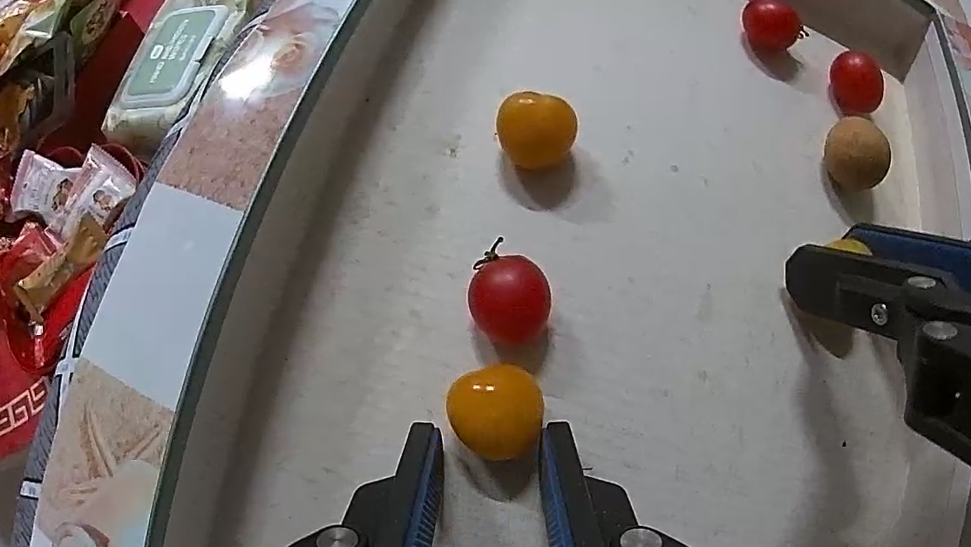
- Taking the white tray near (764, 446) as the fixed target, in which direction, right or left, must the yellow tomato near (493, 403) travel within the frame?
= right
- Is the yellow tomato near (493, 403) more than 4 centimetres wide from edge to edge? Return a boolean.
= False
